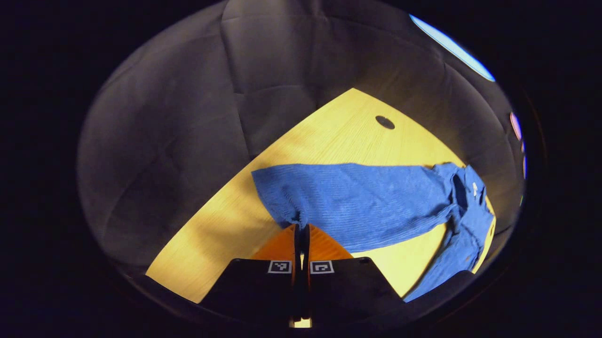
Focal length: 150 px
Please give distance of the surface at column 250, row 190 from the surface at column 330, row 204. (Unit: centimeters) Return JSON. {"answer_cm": 10.6}
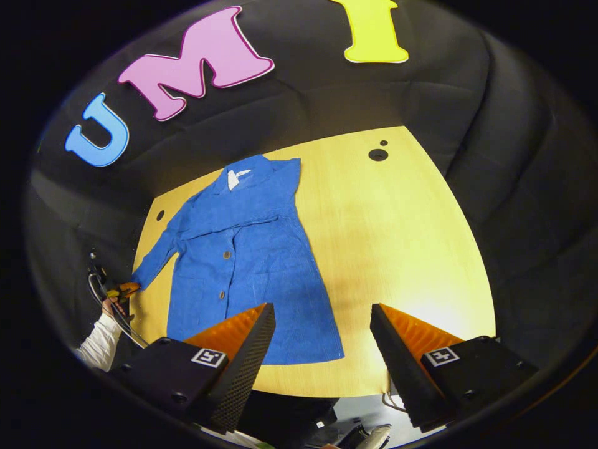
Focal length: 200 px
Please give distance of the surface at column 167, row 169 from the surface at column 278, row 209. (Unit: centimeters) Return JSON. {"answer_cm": 51.0}
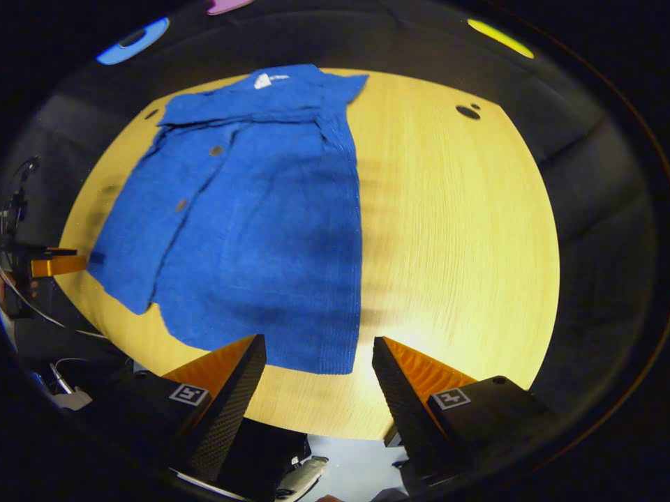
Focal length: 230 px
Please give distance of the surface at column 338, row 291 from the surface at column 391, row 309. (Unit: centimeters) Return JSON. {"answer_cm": 6.3}
